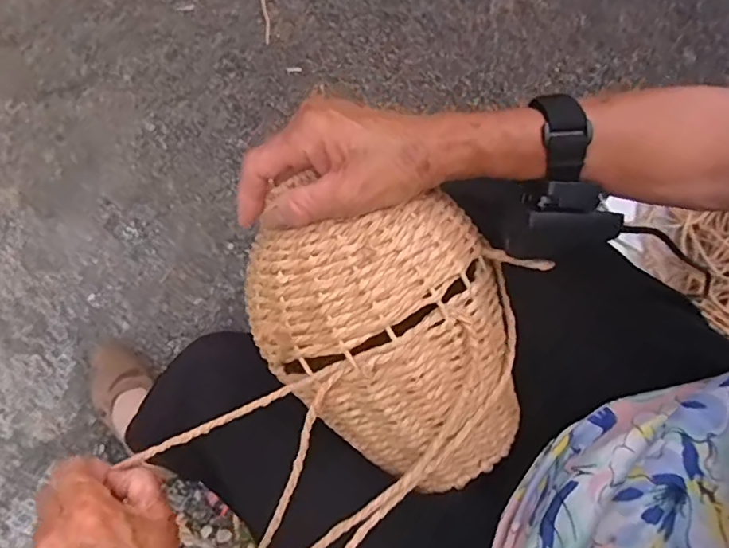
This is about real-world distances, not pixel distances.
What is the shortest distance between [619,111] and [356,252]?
0.571ft

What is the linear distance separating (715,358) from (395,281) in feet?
0.88

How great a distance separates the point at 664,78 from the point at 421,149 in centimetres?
108.7

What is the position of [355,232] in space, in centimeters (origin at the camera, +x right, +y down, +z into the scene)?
(-0.6, -2.5, 33.9)

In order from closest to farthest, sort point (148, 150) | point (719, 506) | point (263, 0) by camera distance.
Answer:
1. point (719, 506)
2. point (148, 150)
3. point (263, 0)

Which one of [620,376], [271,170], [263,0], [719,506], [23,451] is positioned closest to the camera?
[719,506]

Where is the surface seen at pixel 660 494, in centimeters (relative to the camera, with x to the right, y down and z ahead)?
(14.4, 10.7, 27.4)

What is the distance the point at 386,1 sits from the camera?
121.8 centimetres

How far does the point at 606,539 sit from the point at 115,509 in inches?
10.91

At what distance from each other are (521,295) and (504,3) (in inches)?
38.60

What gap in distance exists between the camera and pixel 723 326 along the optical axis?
2.615 feet

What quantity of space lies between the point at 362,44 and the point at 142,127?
0.47m

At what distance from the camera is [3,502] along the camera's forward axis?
2.753ft

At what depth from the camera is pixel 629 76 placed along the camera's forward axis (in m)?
1.13

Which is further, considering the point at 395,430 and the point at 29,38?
the point at 29,38

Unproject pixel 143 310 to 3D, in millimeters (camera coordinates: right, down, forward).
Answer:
(-369, 61, 942)

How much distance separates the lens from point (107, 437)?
866 millimetres

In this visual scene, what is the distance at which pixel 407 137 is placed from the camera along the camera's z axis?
0.32 metres

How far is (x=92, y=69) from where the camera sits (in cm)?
115.5

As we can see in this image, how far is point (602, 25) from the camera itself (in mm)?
1226

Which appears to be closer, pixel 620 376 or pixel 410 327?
pixel 410 327

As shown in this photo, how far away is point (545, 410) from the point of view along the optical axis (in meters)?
0.49
